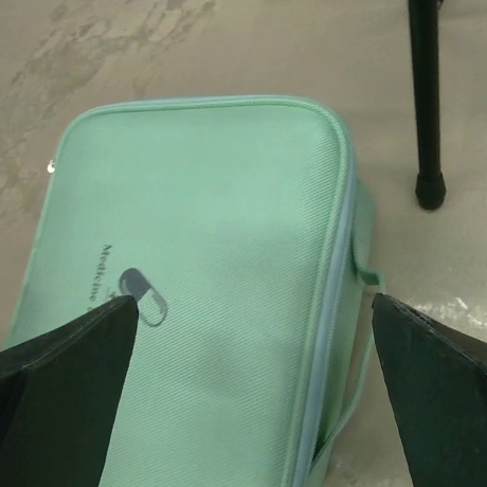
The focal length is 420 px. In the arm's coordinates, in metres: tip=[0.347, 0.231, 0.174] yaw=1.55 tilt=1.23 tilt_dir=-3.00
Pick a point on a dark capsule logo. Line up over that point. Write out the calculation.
Dark capsule logo: pixel (133, 285)
Going straight down, the gripper lands at: (303, 327)
Gap right in the picture ~ -0.097 m
Gap up in the picture ~ 0.028 m
Picture right, in the arm's axes = (cos(yaw), sin(yaw)) = (cos(1.55), sin(1.55)) = (0.021, 1.000)
Picture up, in the arm's axes = (-sin(yaw), cos(yaw)) = (-1.000, 0.021)
Move = gap right * picture right + gap up * picture up = -0.097 * (0.021, 1.000) + 0.028 * (-1.000, 0.021) = (-0.030, -0.096) m
New position = tip + move = (0.347, 0.231) + (-0.030, -0.096) = (0.317, 0.135) m
Length of the move = sqrt((-0.030)**2 + (-0.096)**2) = 0.101 m
Lined up already (within 0.02 m)? 0.101 >= 0.02, so no
